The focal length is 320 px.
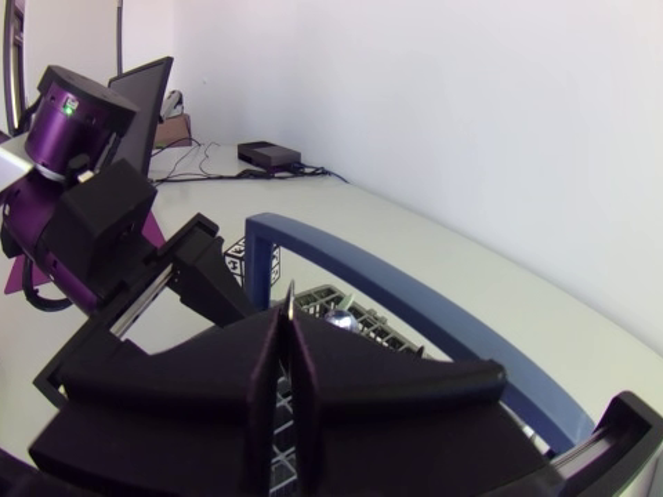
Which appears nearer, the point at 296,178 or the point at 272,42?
the point at 296,178

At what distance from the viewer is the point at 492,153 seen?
0.567 m

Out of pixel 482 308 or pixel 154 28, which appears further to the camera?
pixel 154 28

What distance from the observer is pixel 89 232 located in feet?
0.327

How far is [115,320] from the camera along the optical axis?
5.29 inches

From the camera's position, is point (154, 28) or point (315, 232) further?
point (154, 28)

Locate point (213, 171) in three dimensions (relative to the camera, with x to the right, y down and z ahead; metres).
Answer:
(-0.373, -0.245, 0.930)

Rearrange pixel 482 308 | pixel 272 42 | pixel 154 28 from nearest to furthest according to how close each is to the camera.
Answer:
pixel 482 308, pixel 272 42, pixel 154 28

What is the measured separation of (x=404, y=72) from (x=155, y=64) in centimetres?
66.0

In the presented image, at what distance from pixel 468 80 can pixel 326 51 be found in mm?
465

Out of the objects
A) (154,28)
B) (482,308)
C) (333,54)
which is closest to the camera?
(482,308)

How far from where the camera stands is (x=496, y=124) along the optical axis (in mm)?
539

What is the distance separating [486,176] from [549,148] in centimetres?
15.5

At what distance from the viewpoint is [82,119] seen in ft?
0.398

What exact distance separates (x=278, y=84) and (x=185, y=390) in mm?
1190

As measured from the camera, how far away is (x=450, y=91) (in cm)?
58.6

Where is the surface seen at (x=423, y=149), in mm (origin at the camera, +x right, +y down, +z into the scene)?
(221, -227, 693)

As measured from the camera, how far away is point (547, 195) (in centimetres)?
49.9

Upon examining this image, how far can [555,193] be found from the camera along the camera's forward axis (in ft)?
1.591

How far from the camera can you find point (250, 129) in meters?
1.275

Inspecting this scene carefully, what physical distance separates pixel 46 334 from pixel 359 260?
44.5 centimetres

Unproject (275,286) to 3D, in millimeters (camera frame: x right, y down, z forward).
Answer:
(-83, 57, 462)

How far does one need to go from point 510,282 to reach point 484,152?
0.267 m
